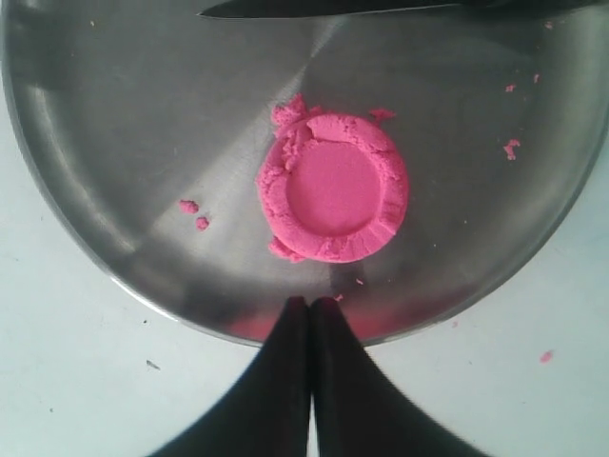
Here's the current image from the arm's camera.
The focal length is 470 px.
- Now find how far the pink dough @ (331,187) is from the plate @ (114,114).
- approx. 10.6 centimeters
- How much distance separates the camera from the pink dough @ (331,187)?
- approx. 19.3 centimeters
- is the pink dough @ (331,187) thinner than 4 centimeters across
- nope
